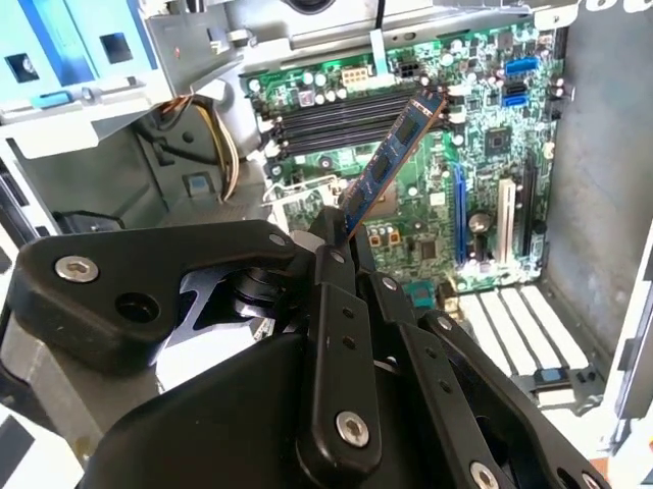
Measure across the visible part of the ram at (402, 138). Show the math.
Physical size: about 5.2 cm
Opposite edges: (346, 219), (434, 93)
Size in pixels = sqrt((434 - 346)^2 + (219 - 93)^2) = 154 px
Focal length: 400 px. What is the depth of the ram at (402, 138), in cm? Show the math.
Distance from the camera = focal length * physical size / size in pixels = 400 * 5.2 / 154 = 13.5 cm
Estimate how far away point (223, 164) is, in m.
0.348
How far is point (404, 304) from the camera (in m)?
0.115
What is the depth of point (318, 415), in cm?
6.2
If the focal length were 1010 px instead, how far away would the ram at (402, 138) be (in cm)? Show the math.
Distance from the camera = focal length * physical size / size in pixels = 1010 * 5.2 / 154 = 34.1 cm
